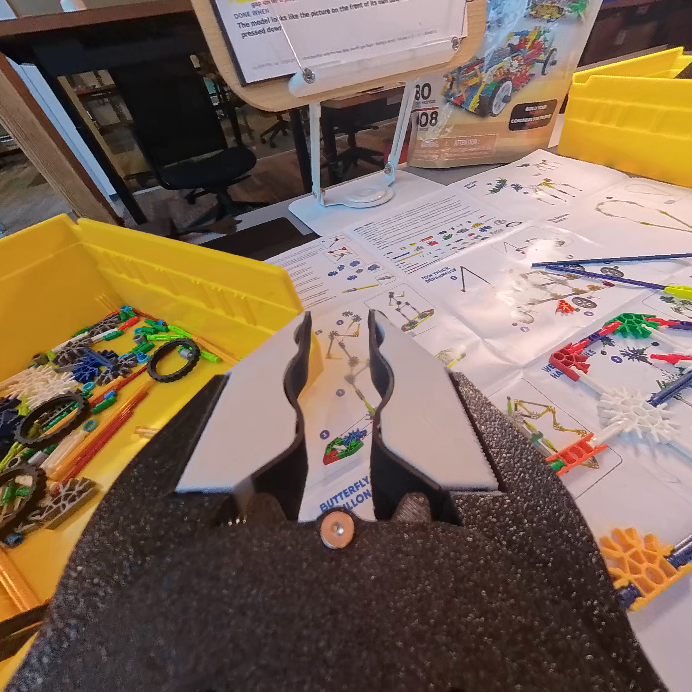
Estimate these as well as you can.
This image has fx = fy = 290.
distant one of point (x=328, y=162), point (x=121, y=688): Point (x=328, y=162).
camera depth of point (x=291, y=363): 3.9 inches.
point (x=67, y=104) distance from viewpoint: 49.8 inches.
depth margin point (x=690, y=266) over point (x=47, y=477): 2.9 inches.
